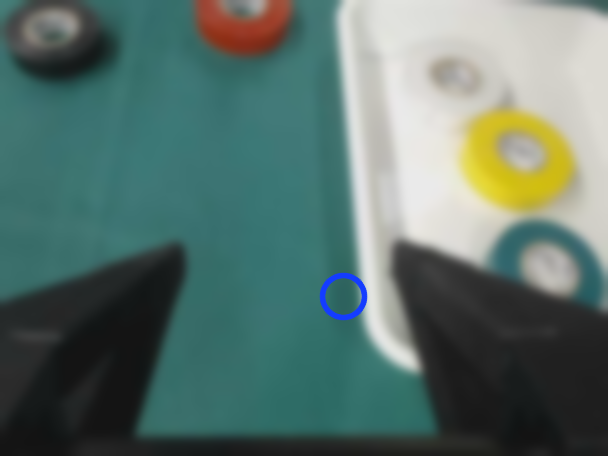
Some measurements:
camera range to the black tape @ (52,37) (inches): 17
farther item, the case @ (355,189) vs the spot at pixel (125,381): case @ (355,189)
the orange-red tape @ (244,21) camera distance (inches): 18
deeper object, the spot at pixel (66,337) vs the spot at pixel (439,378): spot at pixel (439,378)
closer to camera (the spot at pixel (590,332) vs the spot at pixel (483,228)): spot at pixel (590,332)
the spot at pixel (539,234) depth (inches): 15
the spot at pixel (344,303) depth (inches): 14
